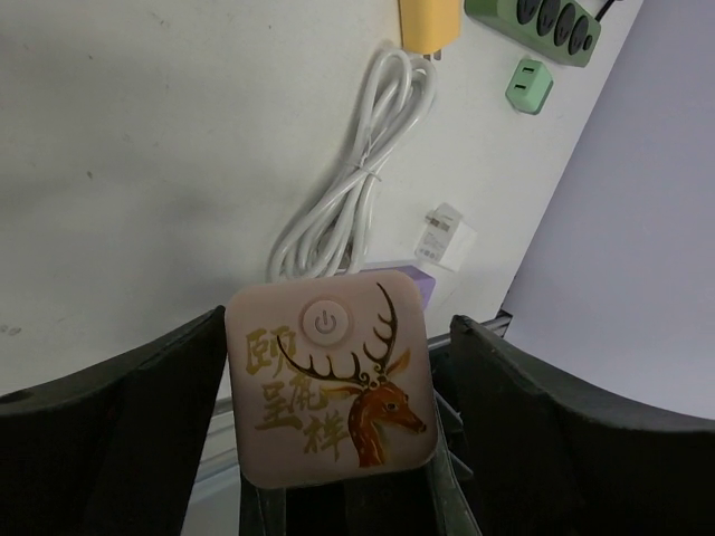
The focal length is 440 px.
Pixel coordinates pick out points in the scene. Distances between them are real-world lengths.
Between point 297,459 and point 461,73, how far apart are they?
14.37 inches

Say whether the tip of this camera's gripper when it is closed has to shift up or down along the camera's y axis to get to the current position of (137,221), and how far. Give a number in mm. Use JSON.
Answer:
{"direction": "up", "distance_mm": 44}

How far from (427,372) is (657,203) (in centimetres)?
75.2

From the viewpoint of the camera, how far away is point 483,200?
531 millimetres

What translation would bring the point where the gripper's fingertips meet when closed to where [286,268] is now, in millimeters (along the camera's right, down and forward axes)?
(-45, -19, 173)

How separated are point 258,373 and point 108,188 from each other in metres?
0.150

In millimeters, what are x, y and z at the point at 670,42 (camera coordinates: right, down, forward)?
(494, -358, 679)

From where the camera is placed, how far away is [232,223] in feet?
0.905

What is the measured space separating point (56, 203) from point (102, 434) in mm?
165

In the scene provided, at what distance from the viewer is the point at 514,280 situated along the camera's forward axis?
0.851m

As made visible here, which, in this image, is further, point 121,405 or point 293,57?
point 293,57

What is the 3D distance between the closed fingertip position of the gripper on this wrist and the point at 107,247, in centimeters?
14.7

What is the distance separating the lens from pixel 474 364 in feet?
0.381

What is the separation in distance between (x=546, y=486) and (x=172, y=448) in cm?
8.2

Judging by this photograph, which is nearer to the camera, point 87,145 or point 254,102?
point 87,145

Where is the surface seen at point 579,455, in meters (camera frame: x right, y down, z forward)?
(0.032, 0.026, 0.062)

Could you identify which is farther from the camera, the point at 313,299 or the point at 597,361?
the point at 597,361

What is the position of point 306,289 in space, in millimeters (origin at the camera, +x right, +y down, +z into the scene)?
(-14, 5, 121)

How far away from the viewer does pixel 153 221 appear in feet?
0.776

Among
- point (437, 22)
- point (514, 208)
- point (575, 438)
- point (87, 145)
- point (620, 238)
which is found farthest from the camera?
point (620, 238)

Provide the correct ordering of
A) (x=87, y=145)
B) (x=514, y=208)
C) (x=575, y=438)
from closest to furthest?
(x=575, y=438) → (x=87, y=145) → (x=514, y=208)

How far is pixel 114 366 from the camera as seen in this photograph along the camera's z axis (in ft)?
0.307

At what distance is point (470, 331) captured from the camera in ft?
0.402

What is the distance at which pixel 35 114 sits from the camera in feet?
0.584

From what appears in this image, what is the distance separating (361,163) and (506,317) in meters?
0.630

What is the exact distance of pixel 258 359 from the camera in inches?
4.66

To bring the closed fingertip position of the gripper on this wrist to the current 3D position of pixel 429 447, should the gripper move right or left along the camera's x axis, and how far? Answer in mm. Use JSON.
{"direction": "right", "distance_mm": 26}
